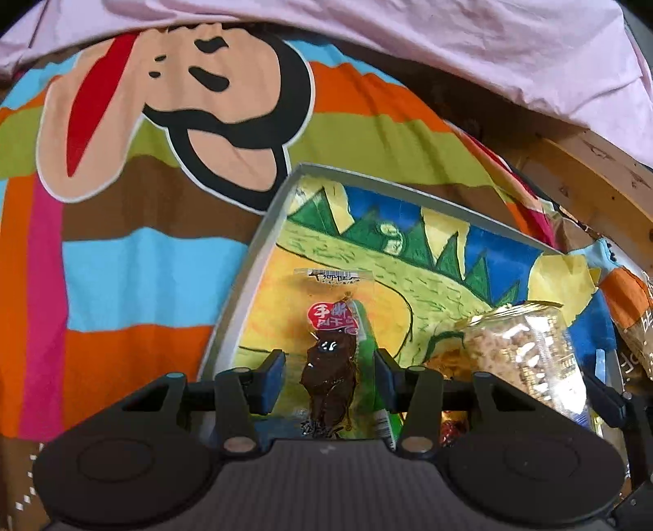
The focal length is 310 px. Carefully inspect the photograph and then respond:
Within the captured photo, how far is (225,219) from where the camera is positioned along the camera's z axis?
210 millimetres

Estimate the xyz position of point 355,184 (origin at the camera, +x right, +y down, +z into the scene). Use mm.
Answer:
(24, -90, 263)

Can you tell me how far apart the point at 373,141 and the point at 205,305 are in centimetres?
22.7

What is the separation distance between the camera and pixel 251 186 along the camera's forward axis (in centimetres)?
23.4

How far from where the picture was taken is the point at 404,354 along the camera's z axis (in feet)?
0.663

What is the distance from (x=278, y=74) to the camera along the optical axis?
0.885ft

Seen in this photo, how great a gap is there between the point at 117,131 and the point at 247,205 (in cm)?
13.7

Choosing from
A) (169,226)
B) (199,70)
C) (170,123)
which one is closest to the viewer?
(169,226)

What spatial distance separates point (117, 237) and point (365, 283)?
0.184 metres

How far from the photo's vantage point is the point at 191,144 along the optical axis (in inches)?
8.33

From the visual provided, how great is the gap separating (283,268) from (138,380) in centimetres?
12.9

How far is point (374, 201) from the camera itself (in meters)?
0.270

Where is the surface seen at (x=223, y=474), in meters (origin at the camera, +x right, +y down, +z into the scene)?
(-0.021, 0.038, 0.050)

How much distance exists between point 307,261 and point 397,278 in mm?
74

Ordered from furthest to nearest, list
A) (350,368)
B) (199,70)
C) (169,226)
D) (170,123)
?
(199,70) > (170,123) > (169,226) > (350,368)

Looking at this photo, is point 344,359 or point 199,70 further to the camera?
point 199,70

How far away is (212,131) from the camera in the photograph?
224 millimetres

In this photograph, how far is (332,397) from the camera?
0.135 meters

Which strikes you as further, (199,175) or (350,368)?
(199,175)

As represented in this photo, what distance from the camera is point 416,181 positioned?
0.290 m

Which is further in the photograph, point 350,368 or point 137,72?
point 137,72

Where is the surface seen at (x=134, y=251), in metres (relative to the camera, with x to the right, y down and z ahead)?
(-0.125, -0.021, 0.166)

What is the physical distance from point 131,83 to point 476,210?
0.383 meters
